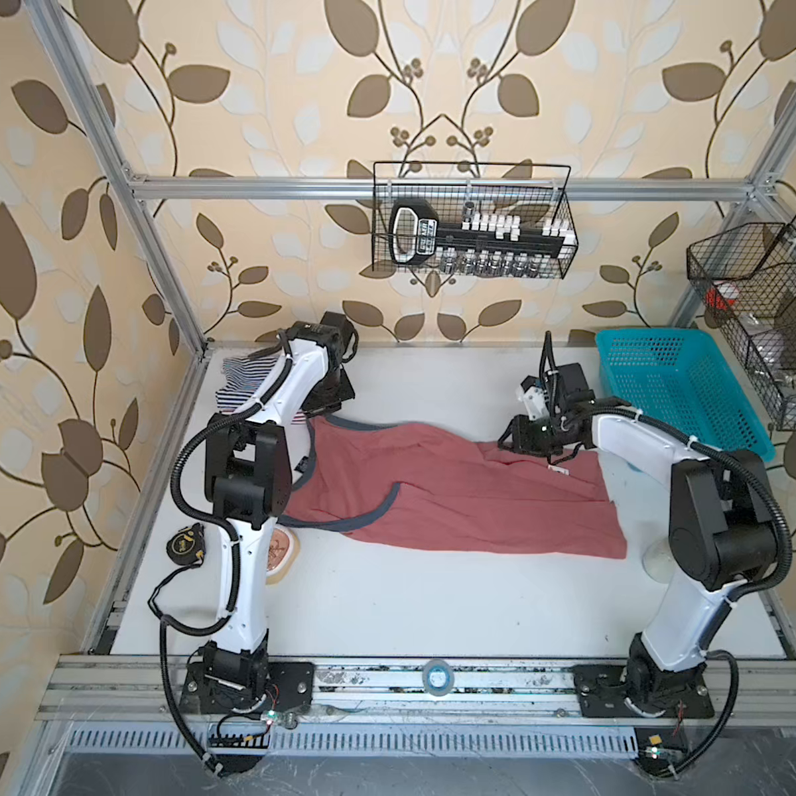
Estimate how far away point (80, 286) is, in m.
0.832
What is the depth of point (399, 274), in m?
1.125
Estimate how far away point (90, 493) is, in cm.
85.7
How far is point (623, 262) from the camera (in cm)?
108.5
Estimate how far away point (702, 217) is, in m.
1.001
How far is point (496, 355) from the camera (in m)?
1.212
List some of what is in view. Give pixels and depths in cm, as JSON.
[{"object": "grey ring on rail", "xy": [438, 676], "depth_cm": 76.7}, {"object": "red white item in basket", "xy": [727, 296], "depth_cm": 89.9}, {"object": "black yellow tape measure", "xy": [188, 546], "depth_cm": 87.5}, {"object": "black handled tool in basket", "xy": [415, 231], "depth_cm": 84.7}]
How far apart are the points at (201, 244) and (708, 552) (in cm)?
103.8
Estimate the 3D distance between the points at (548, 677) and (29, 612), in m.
0.792
